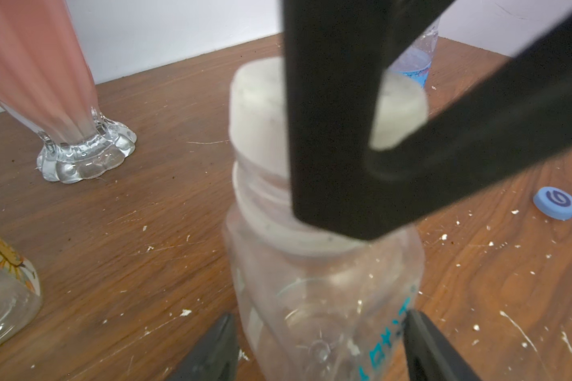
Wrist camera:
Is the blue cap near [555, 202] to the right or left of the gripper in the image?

right

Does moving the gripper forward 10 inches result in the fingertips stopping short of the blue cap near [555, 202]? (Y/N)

N

